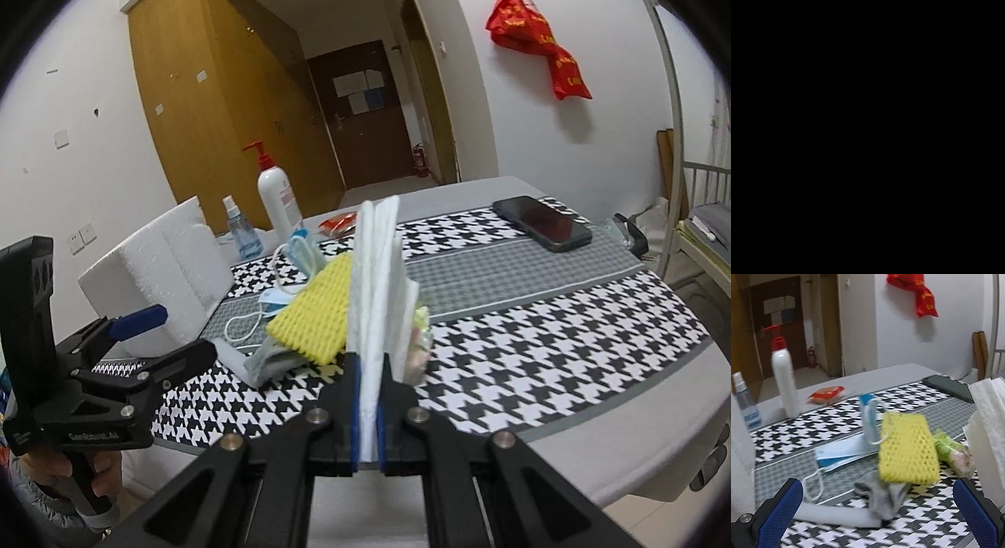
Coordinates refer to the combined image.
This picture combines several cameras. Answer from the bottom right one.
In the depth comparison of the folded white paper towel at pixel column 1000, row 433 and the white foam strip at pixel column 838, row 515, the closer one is the folded white paper towel.
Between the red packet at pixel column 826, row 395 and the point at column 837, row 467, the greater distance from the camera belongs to the red packet at pixel column 826, row 395.
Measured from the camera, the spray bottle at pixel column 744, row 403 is 328mm away.
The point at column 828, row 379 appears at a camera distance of 2906mm.
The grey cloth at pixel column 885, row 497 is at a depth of 171mm.
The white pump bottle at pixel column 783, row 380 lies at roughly 327mm from the camera.
